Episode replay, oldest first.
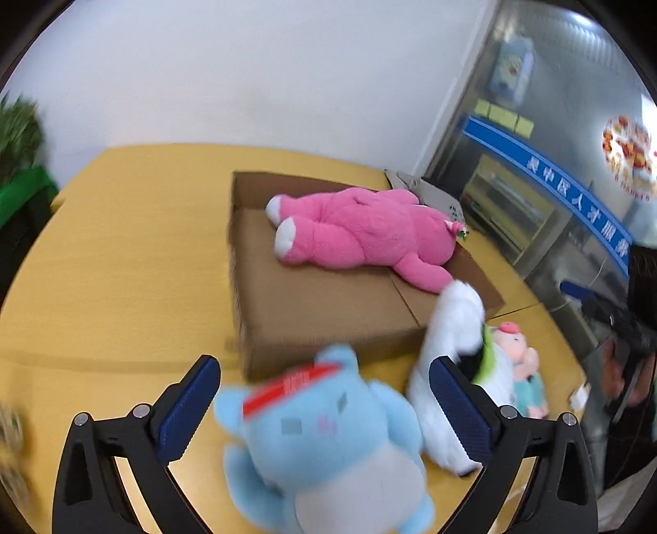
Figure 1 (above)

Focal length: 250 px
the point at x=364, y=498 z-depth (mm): 117
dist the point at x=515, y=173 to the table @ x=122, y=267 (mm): 1240
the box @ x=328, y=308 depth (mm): 341
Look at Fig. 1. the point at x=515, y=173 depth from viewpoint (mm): 739
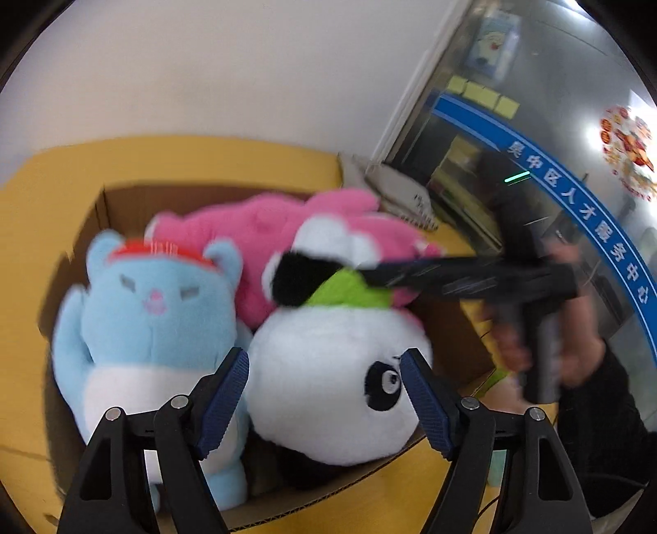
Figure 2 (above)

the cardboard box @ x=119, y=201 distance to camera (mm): 252
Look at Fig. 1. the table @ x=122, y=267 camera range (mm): 278
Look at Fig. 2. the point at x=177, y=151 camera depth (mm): 527
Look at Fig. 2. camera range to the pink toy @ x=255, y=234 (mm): 242
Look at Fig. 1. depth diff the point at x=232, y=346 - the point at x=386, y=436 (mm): 108
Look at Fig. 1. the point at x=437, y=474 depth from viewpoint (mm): 211
